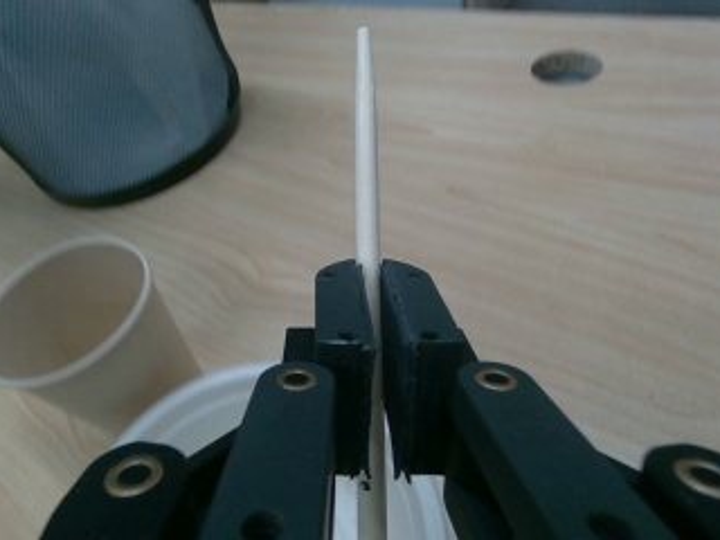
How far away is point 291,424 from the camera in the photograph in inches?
2.42

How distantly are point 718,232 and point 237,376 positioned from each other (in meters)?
0.251

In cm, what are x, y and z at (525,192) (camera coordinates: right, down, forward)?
(10.0, -4.7, 30.5)

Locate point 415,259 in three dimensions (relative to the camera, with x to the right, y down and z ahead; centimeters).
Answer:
(3.1, -0.6, 28.4)

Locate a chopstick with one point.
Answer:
(365,145)

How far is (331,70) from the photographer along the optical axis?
44.7cm

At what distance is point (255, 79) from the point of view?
465mm

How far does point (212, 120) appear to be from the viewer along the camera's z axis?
37.5cm

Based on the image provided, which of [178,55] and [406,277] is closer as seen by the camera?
[406,277]

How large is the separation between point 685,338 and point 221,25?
566 millimetres

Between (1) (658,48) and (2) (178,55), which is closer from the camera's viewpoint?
(2) (178,55)

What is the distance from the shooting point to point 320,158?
361 millimetres

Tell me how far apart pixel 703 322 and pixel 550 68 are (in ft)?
0.782

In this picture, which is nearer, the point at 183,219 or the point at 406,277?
the point at 406,277

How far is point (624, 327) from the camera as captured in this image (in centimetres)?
23.6

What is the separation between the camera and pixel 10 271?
1.124ft

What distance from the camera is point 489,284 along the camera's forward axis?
0.265 metres

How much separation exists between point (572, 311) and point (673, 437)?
67 mm
